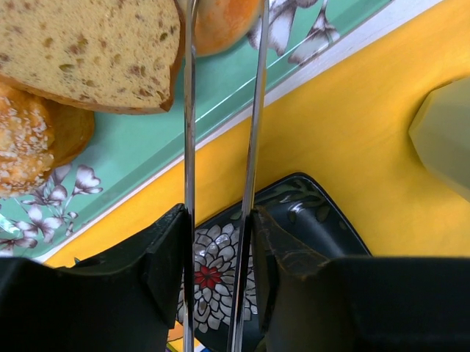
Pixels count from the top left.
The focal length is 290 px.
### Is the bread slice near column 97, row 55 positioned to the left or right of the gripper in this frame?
Left.

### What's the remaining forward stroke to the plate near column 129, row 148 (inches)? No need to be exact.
4 inches.

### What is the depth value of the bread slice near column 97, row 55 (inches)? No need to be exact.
6 inches.

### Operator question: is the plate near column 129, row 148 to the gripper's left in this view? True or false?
True.

